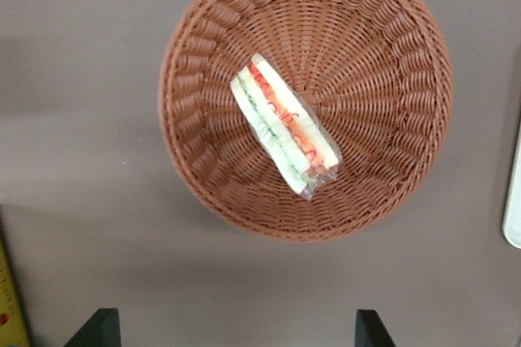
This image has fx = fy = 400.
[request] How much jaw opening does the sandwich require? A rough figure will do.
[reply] 6 centimeters.
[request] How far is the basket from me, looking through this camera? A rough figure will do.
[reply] 42 centimeters.
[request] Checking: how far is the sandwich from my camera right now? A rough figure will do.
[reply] 37 centimeters.
